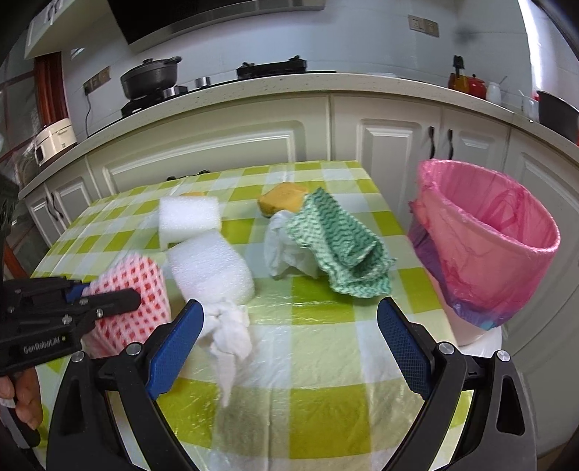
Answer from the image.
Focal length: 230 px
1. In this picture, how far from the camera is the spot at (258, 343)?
0.174 meters.
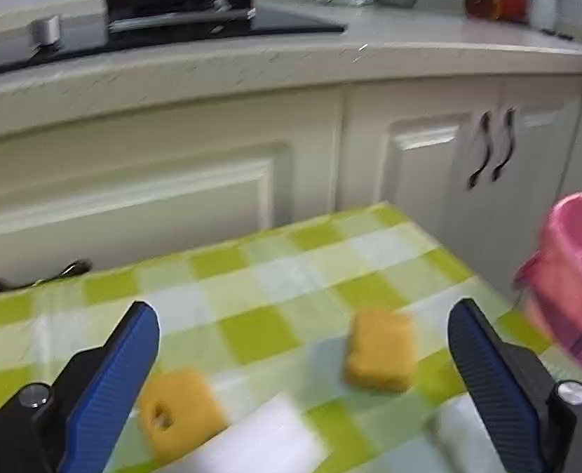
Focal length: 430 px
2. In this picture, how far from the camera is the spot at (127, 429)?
0.273 meters.
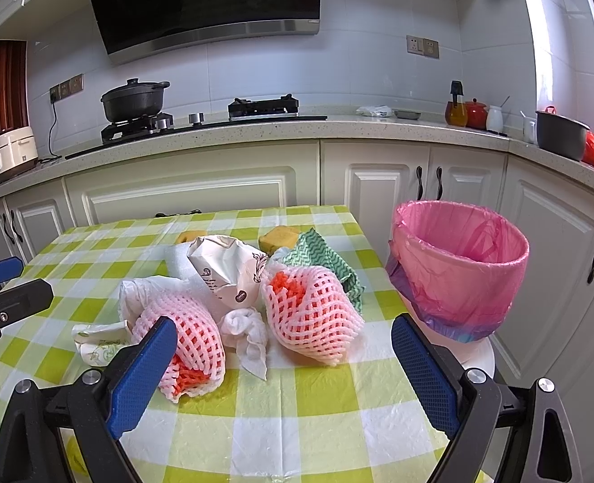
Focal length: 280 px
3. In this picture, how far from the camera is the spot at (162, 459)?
0.161 meters.
